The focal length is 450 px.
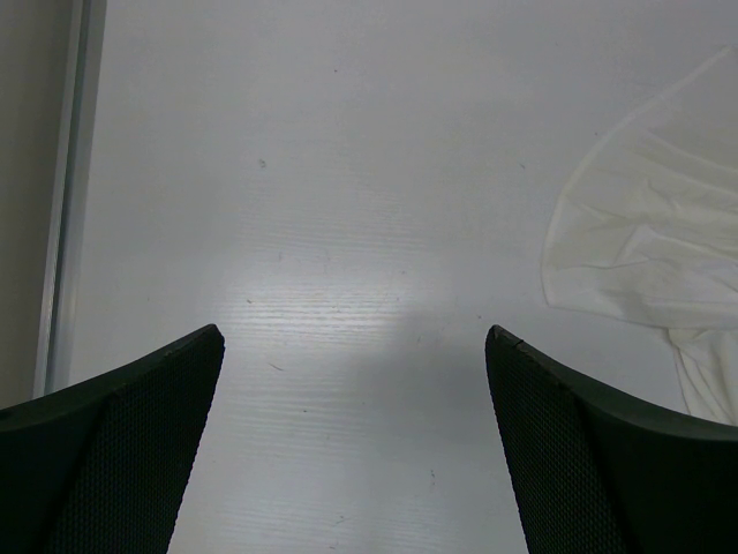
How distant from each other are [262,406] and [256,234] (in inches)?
5.49

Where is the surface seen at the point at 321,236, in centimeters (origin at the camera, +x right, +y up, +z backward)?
(-3.9, 3.7, -37.2)

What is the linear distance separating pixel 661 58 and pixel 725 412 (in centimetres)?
28.5

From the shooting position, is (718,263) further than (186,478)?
Yes

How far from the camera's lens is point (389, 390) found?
0.35 metres

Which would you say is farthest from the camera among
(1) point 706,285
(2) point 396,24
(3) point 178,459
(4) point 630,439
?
(2) point 396,24

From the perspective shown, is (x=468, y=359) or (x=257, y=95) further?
(x=257, y=95)

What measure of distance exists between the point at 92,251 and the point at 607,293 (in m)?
0.42

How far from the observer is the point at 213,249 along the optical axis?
0.38m

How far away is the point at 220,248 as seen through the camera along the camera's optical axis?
0.38m

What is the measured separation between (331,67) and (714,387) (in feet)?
1.30

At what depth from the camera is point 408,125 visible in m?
0.38

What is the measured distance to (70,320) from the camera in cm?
38.0

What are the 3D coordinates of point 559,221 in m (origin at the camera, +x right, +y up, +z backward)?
(0.152, 0.048, -0.360)

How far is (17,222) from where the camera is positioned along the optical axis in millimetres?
390

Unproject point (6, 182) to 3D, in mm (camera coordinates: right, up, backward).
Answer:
(-309, 84, -381)

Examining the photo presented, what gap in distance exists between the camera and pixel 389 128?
0.38m

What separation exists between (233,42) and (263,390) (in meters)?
0.30

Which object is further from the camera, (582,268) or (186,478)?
(582,268)

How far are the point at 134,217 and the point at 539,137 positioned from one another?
34.6 cm

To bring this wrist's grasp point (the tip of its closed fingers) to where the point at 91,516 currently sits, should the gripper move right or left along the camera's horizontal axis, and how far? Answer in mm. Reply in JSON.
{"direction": "left", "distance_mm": 43}

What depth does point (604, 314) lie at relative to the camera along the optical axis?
349mm

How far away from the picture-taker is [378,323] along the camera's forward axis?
1.183ft

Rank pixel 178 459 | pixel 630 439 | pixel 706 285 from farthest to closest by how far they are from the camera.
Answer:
1. pixel 706 285
2. pixel 178 459
3. pixel 630 439

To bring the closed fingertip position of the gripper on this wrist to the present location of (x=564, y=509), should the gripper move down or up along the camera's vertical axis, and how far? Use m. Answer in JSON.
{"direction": "down", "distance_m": 0.028}

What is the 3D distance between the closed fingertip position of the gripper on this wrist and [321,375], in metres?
0.22

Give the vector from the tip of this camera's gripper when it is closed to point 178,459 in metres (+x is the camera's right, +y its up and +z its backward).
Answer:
(-0.043, -0.029, 0.035)
